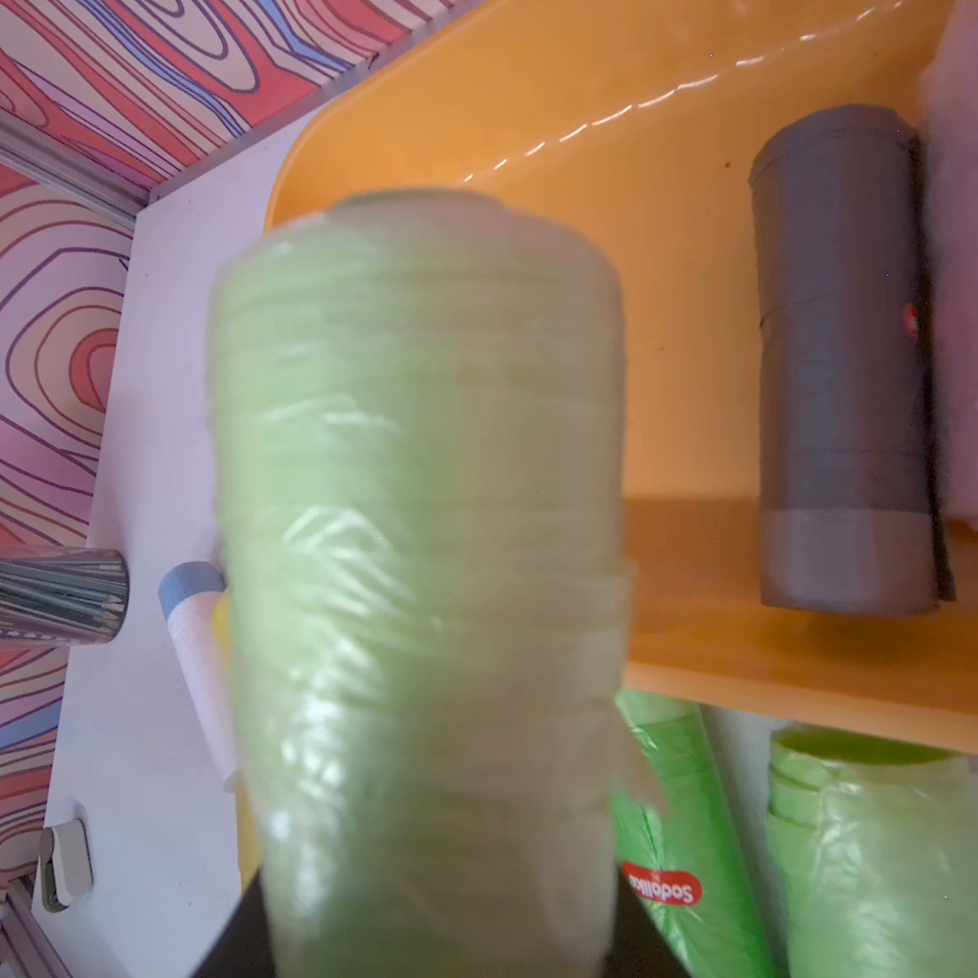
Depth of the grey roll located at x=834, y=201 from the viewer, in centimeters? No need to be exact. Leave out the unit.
17
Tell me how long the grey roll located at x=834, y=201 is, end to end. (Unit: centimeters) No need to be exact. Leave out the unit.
14
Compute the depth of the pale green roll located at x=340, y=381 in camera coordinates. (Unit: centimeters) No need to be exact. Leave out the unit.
6
